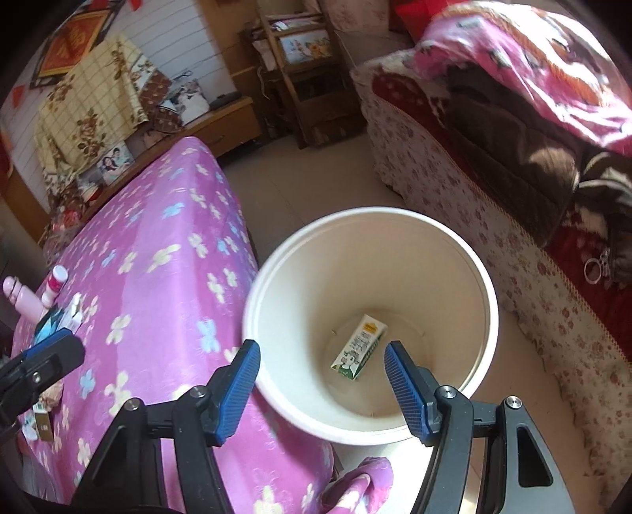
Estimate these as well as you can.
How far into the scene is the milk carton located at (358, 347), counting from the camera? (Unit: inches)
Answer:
approximately 16.4 in
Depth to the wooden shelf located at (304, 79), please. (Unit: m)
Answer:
approximately 0.960 m
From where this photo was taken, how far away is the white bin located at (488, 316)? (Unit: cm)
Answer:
approximately 18.7 cm
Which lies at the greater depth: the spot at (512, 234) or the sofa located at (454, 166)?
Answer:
the sofa located at (454, 166)
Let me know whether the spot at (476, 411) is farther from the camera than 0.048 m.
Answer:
yes
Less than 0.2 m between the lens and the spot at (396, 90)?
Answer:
no
